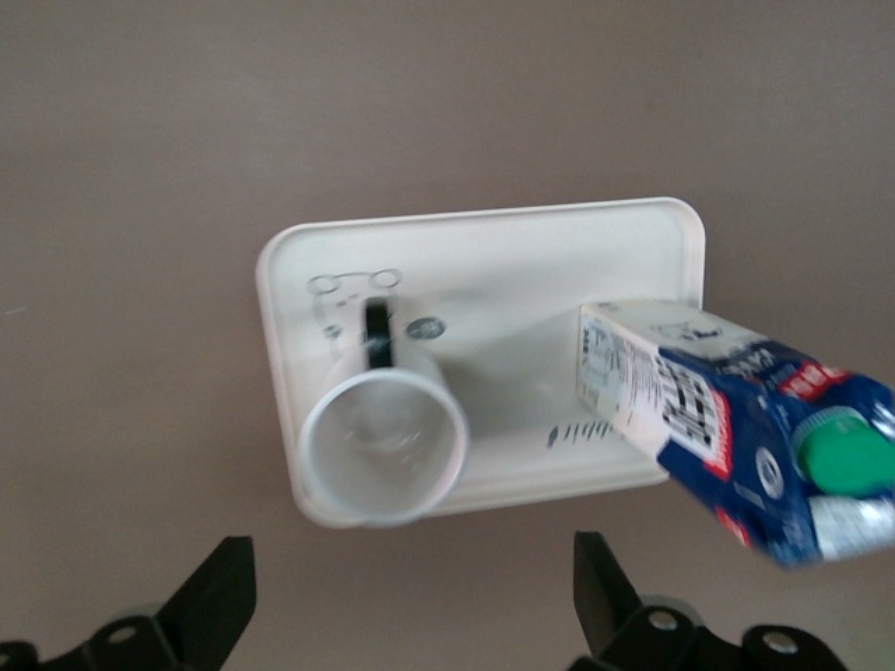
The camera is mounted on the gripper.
<question>The tray @ (488, 273) is the target. How far do I shift sideways and vertically to align? [centimeters] Answer in JSON. Count right and up as positive.</question>
<answer>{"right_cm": 3.5, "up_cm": 9.1}</answer>
<question>Find which of the cup @ (385, 445) and the milk @ (727, 420) is closer to the robot's fingertips. Answer in JSON.</question>
<answer>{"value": "milk"}</answer>
<question>13 cm forward along the gripper axis — would that still leave it short of the tray @ (488, 273)? Answer in JSON.</question>
<answer>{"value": true}</answer>
